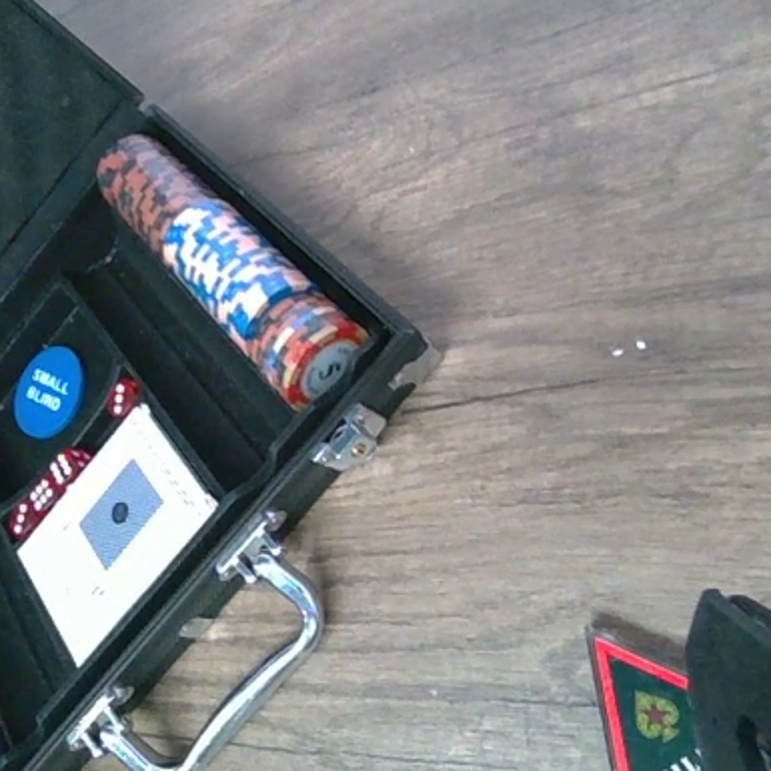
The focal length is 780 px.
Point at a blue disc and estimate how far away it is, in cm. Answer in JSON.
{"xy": [49, 387], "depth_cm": 39.9}
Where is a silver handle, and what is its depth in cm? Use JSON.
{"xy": [271, 679], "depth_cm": 28.7}
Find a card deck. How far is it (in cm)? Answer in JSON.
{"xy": [115, 523], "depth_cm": 32.4}
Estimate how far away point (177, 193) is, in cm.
34.3
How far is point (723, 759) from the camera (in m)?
0.086
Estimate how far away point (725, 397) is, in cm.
24.5
